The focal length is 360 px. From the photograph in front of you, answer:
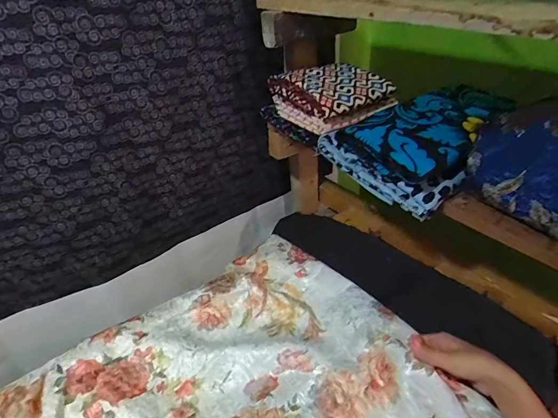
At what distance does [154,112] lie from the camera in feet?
2.154

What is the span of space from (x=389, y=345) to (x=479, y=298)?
215 millimetres

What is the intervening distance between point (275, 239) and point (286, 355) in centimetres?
25.3

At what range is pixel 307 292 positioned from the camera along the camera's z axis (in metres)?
0.618

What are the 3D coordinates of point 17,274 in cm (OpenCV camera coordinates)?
(-46.0, 11.5, 64.3)

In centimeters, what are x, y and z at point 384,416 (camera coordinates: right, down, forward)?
(13.2, 25.9, 45.6)

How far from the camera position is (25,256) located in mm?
632

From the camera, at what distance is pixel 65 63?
1.766 ft

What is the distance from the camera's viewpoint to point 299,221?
2.728ft

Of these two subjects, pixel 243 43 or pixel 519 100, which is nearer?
pixel 519 100

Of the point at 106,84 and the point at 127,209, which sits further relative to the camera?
the point at 127,209

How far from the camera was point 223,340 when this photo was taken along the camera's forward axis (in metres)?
0.563

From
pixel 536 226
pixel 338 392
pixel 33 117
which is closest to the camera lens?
pixel 536 226

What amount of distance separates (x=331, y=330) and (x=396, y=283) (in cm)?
21.2

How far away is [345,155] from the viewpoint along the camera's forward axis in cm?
53.6

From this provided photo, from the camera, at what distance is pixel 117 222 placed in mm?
689

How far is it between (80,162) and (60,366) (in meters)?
0.316

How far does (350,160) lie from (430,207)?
0.423 ft

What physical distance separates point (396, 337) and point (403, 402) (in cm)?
8.1

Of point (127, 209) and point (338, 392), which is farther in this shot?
point (127, 209)

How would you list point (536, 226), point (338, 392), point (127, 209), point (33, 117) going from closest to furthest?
point (536, 226) → point (338, 392) → point (33, 117) → point (127, 209)

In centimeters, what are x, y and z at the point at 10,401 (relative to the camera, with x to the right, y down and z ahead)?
(-34.0, 24.5, 46.3)

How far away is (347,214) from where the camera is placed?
81.5cm
